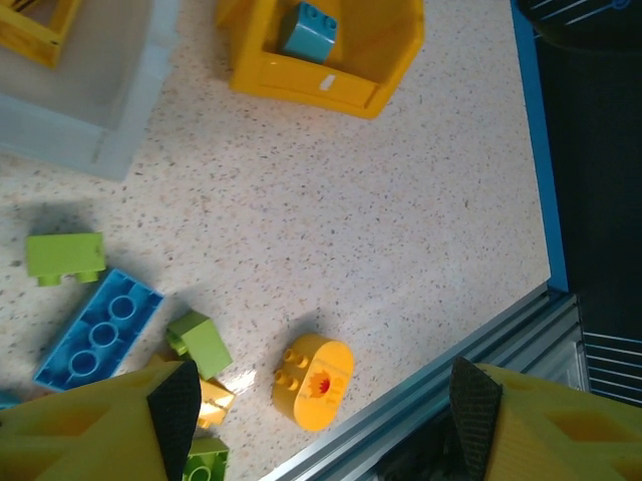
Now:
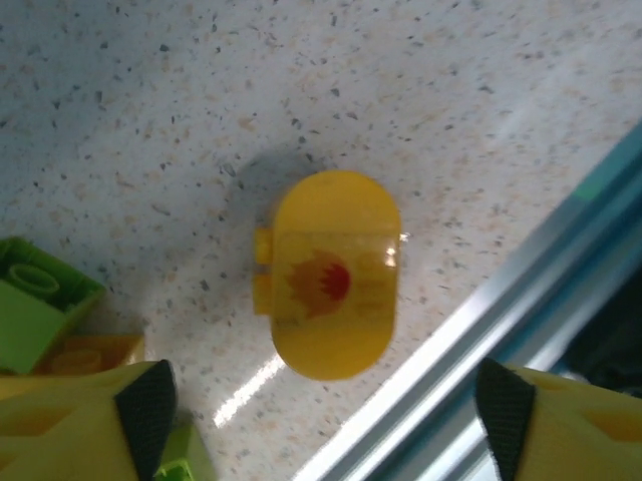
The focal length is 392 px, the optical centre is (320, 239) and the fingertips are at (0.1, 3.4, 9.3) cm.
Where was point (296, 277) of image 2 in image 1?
[313, 378]
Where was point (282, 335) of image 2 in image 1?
[298, 401]
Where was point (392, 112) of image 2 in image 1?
[352, 320]
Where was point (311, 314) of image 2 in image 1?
[312, 396]
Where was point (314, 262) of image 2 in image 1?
[321, 374]
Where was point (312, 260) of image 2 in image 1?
[321, 373]
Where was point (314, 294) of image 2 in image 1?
[316, 388]
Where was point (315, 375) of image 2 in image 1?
[302, 424]
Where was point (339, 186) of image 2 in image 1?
[340, 348]
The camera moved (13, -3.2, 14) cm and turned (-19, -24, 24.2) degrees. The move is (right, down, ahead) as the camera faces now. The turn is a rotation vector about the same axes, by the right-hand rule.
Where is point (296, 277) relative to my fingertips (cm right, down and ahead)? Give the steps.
Match in image 1: (313, 378)
Lens distortion: small
Corrected for the turn = (313, 378) rotated by (19, 24, -24.2) degrees = (513, 206)
Disparity in x = 513 − 296 = 217 px
Pixels from centre = 513 − 320 = 193 px
Depth = (focal length × move right − pixels from centre × move ahead) ÷ disparity = (392 × 13 − 193 × 14) ÷ 217 = (5096 − 2702) ÷ 217 = 2394 ÷ 217 = 11.0 cm
Right of the camera = (x − centre x) × depth ÷ focal length = (296 − 320) × 11.0 ÷ 392 = -0.7 cm
Down from the camera = (y − centre y) × depth ÷ focal length = (277 − 239) × 11.0 ÷ 392 = 1.1 cm
Offset = (right, down, depth) − fingertips = (-0.7, 1.1, 11.0) − (0.1, 3.4, 9.3) = (-0.8, -2.3, 1.7) cm
Between the fingers? no
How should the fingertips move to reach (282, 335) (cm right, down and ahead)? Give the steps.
Match in image 1: (298, 401)
Lens distortion: small
Corrected for the turn = (298, 401) rotated by (19, 24, -24.2) degrees = (505, 232)
Disparity in x = 505 − 282 = 223 px
Pixels from centre = 505 − 320 = 185 px
Depth = (focal length × move right − pixels from centre × move ahead) ÷ disparity = (392 × 13 − 185 × 14) ÷ 223 = (5096 − 2590) ÷ 223 = 2506 ÷ 223 = 11.2 cm
Right of the camera = (x − centre x) × depth ÷ focal length = (282 − 320) × 11.2 ÷ 392 = -1.1 cm
Down from the camera = (y − centre y) × depth ÷ focal length = (335 − 239) × 11.2 ÷ 392 = 2.7 cm
Offset = (right, down, depth) − fingertips = (-1.1, 2.7, 11.2) − (0.1, 3.4, 9.3) = (-1.2, -0.7, 1.9) cm
Between the fingers? no
